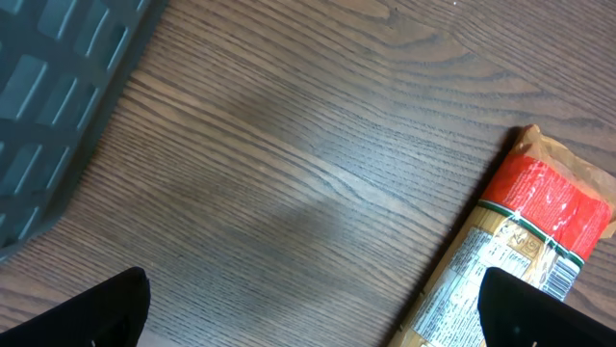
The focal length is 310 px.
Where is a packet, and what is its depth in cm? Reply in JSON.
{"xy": [540, 220], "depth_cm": 20.4}
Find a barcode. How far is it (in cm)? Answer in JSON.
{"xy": [565, 270], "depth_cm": 20.8}
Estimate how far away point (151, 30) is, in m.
0.21
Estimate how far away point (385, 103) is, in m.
0.23
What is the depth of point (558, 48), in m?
0.24
